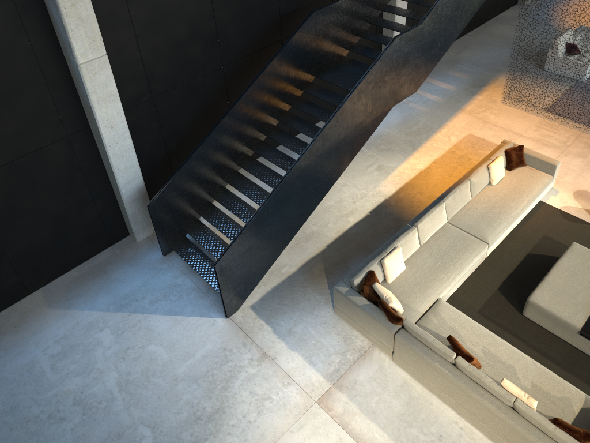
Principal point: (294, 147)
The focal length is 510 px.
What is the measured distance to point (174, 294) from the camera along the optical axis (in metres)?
7.71

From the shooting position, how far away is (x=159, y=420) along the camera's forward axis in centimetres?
617

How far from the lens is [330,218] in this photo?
28.9ft

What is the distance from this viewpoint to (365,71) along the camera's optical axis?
9.05 meters

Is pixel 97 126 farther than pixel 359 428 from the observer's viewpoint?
Yes

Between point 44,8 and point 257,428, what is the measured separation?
19.0ft

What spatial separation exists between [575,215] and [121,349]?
24.4 feet

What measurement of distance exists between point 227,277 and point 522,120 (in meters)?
7.37

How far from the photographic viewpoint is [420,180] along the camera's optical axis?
9.47m

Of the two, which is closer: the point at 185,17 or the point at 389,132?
the point at 185,17

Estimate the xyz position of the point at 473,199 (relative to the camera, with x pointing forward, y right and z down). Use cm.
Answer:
(840, 296, 86)

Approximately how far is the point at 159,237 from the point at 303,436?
3.71m

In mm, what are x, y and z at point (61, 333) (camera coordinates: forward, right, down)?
(7284, -3358, 2670)

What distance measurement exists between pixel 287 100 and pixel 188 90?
5.67 feet

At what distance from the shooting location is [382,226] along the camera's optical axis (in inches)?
337

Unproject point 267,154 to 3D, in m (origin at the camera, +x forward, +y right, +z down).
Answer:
(8.57, -0.46, 0.11)

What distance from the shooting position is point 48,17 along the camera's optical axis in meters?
6.49

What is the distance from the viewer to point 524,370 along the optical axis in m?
5.95

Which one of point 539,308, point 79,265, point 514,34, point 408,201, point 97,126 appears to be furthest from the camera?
point 514,34

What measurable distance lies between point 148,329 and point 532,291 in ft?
17.6

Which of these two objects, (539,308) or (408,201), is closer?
(539,308)

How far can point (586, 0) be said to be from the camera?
15.9m

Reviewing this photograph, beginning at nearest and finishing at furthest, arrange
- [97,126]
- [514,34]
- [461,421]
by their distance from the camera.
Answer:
[461,421] → [97,126] → [514,34]
